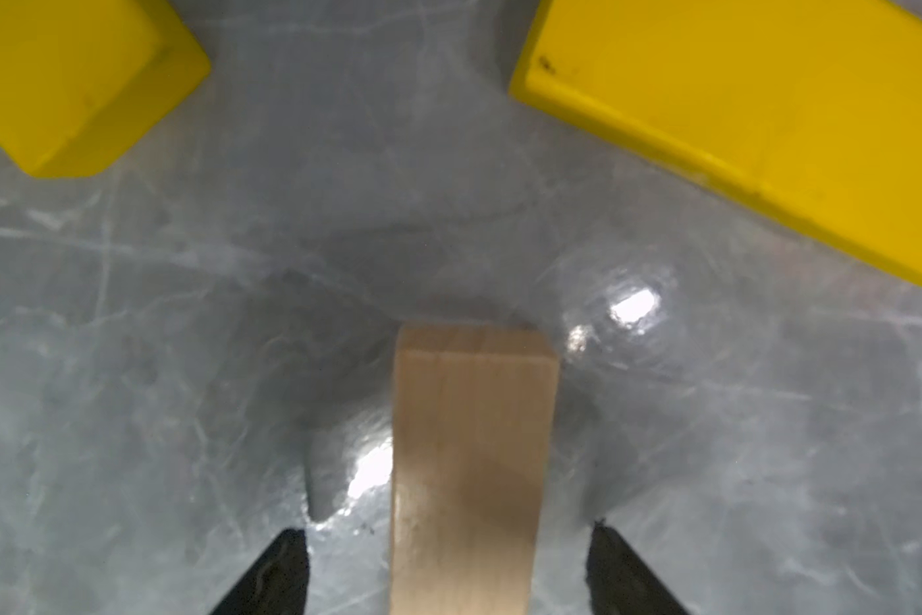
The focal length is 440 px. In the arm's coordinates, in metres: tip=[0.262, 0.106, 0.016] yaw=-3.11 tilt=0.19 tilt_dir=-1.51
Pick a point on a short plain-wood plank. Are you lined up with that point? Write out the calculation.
Short plain-wood plank: pixel (467, 463)
Going straight down, the gripper lands at: (432, 555)
Offset right in the image ≈ 0.007 m
Offset up in the image ≈ 0.025 m
Image right, in the arm's axes = (cos(yaw), sin(yaw)) = (cos(-3.11), sin(-3.11)) = (-1.000, -0.032)
Image up, in the arm's axes = (-sin(yaw), cos(yaw)) = (0.032, -1.000)
Move = offset right * image right + offset up * image up = 0.007 * (-1.000, -0.032) + 0.025 * (0.032, -1.000) = (-0.006, -0.025) m
New position = tip + move = (0.262, 0.106) + (-0.006, -0.025) = (0.256, 0.081) m
Length of the move = sqrt((-0.006)^2 + (-0.025)^2) = 0.026 m
Lined up (within 0.02 m)? 0.026 >= 0.02, so no
